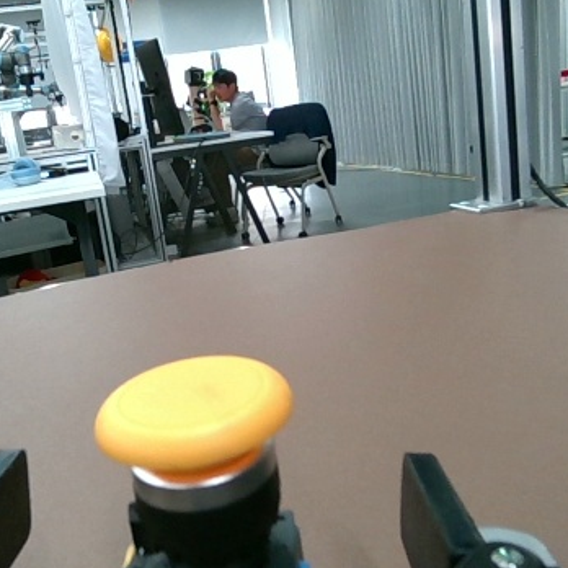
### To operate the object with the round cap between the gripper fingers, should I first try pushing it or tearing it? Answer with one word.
Pushing

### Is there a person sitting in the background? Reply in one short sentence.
Yes, someone is sitting at a desk in the background.

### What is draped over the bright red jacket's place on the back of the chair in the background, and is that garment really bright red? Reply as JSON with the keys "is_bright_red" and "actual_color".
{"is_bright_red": false, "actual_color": "dark navy"}

